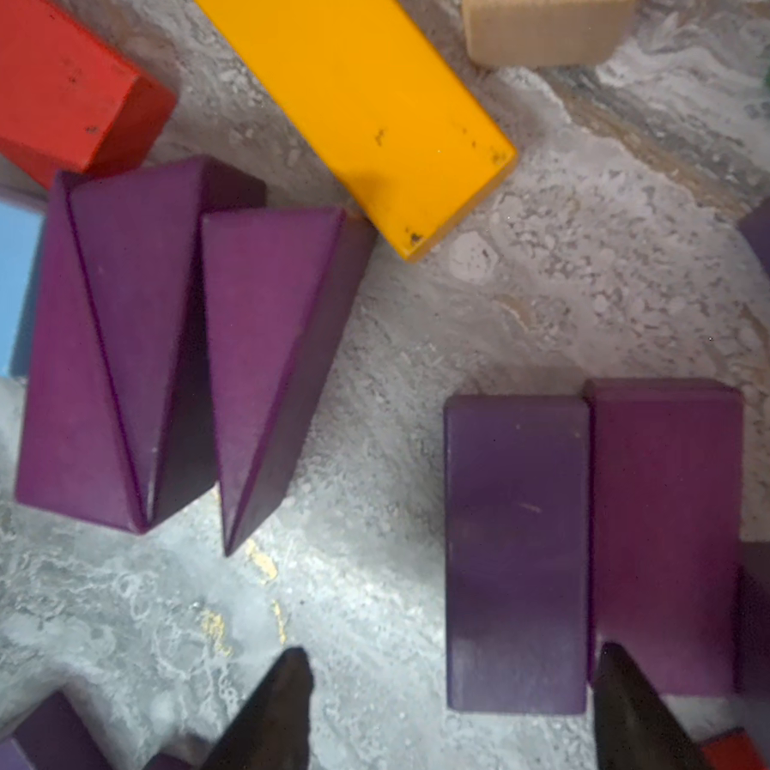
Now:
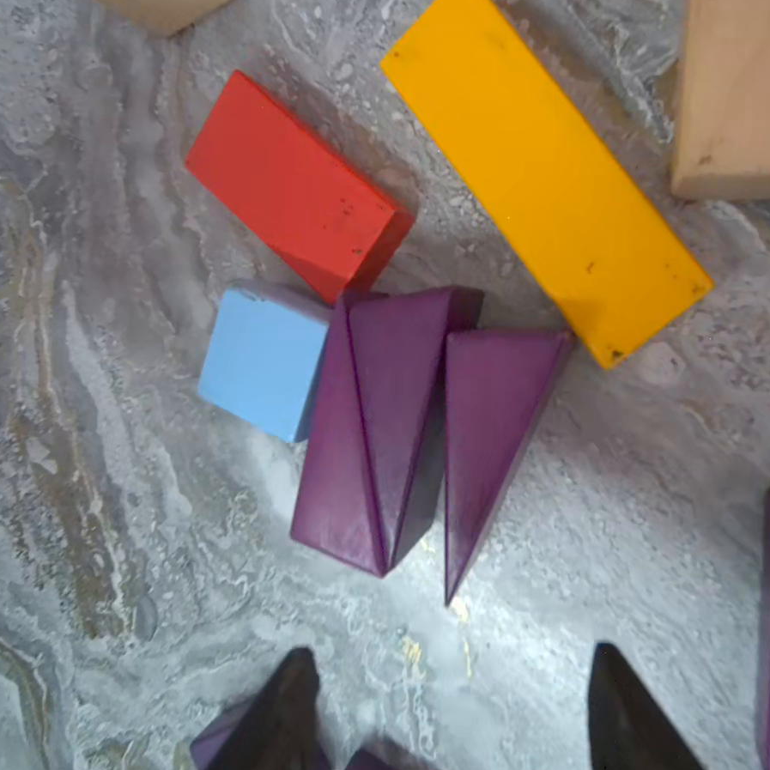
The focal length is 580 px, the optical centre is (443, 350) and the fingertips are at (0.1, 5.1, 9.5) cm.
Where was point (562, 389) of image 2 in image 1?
[366, 294]
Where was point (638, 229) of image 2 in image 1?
[429, 87]
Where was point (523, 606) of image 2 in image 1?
[338, 551]
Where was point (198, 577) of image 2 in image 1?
out of view
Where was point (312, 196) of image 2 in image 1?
[24, 58]
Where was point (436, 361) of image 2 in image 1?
[190, 253]
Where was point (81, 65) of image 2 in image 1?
out of view
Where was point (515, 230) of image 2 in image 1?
[291, 97]
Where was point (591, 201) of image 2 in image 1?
[375, 56]
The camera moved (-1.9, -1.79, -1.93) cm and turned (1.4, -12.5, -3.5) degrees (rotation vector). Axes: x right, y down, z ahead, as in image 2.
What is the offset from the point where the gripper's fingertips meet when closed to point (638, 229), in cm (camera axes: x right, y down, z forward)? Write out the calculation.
Match in image 1: (429, 87)
Lens distortion: small
Corrected for the turn = (429, 87) rotated by (-1.4, 12.5, 3.5) degrees = (572, 102)
Parallax in y = 102 − 229 = -127 px
Pixels from centre = 102 − 350 = -248 px
Depth = (focal length × move down − pixels from centre × move ahead) ÷ parallax = (580 × (-1.79) − (-248) × (-1.93)) ÷ (-127) = (-1038.2 − 478.64) ÷ (-127) = -1516.84 ÷ (-127) = 11.9 cm
Right of the camera ≈ 4.0 cm
Down from the camera ≈ -2.3 cm
From the fingertips = (right, down, depth) − fingertips = (4.0, -2.3, 11.9) − (0.1, 5.1, 9.5) = (3.9, -7.4, 2.4) cm
Would the fingertips close on that exact spot? no
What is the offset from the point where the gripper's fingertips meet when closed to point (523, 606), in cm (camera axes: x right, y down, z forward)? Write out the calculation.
Match in image 1: (338, 551)
Lens distortion: small
Corrected for the turn = (338, 551) rotated by (-1.4, 12.5, 3.5) degrees = (453, 560)
Parallax in x = 453 − 523 = -70 px
Pixels from centre = 453 − 443 = 10 px
Depth = (focal length × move right − pixels from centre × move ahead) ÷ parallax = (580 × (-1.9) − 10 × (-1.93)) ÷ (-70) = (-1102 − (-19.3)) ÷ (-70) = -1082.7 ÷ (-70) = 15.5 cm
Right of the camera ≈ 2.1 cm
Down from the camera ≈ 6.3 cm
From the fingertips = (right, down, depth) − fingertips = (2.1, 6.3, 15.5) − (0.1, 5.1, 9.5) = (2.0, 1.2, 6.0) cm
Would the fingertips close on that exact spot? no
